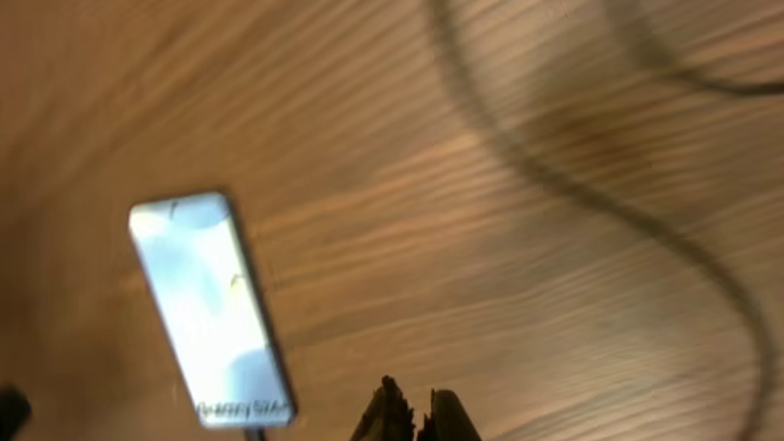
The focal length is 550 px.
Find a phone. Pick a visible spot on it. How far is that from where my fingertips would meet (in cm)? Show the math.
Where the fingertips would meet: pixel (428, 416), depth ≈ 9.5 cm
Phone: pixel (202, 279), depth ≈ 34.1 cm
Forward = object depth − fingertip depth = 34.1 − 9.5 = 24.6 cm
Right of the fingertips ≈ -14.1 cm
Down from the fingertips ≈ 0.5 cm
Distance = √(forward² + right² + down²) = √(24.6² + (-14.1)² + 0.5²) = 28.4 cm
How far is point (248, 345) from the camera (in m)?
0.35
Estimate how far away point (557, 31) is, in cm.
26.5
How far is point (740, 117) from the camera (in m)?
0.26
